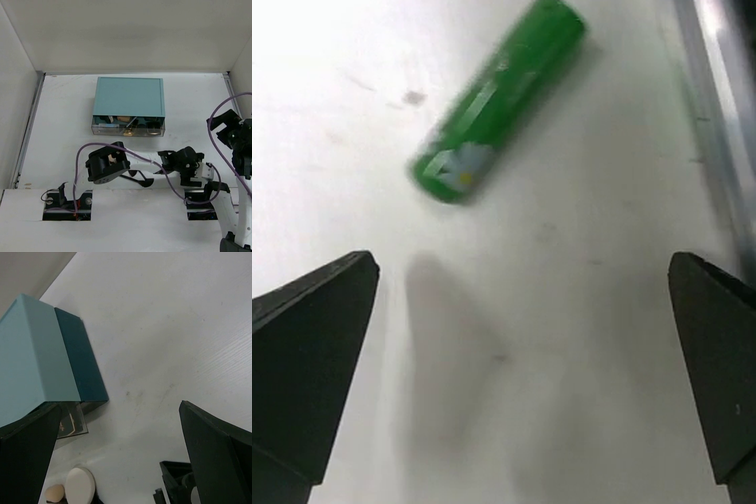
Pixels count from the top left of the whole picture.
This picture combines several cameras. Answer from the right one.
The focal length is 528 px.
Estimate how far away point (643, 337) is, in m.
0.16
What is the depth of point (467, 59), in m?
0.17
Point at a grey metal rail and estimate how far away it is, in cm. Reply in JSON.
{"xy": [722, 107], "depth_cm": 15.3}
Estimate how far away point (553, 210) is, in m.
0.16
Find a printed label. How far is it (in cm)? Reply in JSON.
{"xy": [467, 161], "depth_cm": 15.4}
